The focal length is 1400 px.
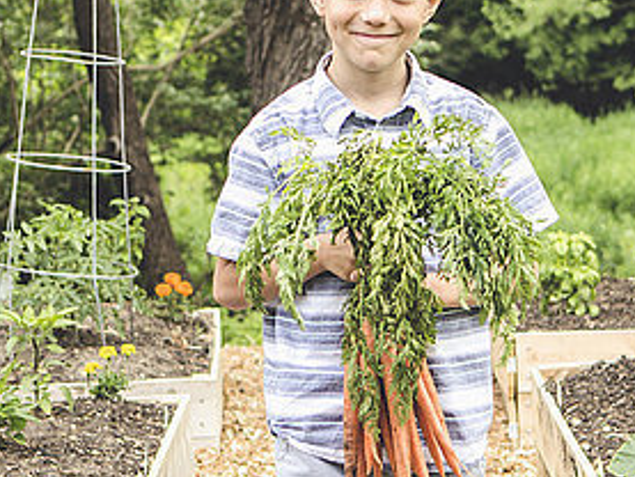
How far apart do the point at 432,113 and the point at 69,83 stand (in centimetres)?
813

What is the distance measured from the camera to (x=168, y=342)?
613cm

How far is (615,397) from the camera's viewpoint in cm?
452

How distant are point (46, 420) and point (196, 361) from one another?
127 centimetres

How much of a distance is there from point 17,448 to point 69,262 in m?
1.66

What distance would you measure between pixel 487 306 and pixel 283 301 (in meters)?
0.35

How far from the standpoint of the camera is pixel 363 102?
8.56 feet

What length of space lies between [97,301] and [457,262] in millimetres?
3392

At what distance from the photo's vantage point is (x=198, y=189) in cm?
1493

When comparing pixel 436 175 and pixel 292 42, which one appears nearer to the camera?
pixel 436 175

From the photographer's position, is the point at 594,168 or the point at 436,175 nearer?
the point at 436,175

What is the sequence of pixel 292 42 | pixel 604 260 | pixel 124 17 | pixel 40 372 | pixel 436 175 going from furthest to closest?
1. pixel 604 260
2. pixel 124 17
3. pixel 292 42
4. pixel 40 372
5. pixel 436 175

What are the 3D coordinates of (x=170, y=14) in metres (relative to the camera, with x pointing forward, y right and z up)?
(10.90, -1.14, 1.74)

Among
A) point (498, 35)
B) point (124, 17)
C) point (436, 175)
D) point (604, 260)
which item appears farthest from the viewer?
point (498, 35)

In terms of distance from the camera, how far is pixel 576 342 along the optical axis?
5537 millimetres

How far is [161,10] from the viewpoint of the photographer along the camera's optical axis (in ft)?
35.5

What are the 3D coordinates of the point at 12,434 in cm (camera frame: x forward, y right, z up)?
(428, -92, -59)

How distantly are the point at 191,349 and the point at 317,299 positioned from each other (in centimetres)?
362

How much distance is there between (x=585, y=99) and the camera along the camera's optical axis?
20.0 m

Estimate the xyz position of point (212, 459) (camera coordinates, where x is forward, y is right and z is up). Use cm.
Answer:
(540, -40, -84)

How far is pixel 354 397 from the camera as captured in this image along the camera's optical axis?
2391 millimetres

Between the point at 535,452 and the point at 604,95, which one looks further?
the point at 604,95

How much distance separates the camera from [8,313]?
499 cm
